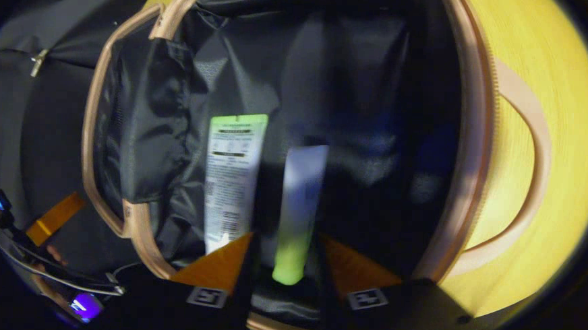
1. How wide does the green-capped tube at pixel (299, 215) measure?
Approximately 2.1cm.
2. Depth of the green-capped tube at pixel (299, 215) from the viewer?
Approximately 12.0cm.
